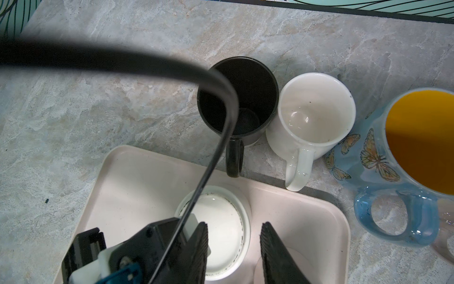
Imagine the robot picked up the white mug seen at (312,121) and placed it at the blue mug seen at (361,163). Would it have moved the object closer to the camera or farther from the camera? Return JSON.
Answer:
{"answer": "closer"}
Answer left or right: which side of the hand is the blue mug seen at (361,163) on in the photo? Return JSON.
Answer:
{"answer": "right"}
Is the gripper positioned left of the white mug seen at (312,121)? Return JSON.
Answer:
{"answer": true}
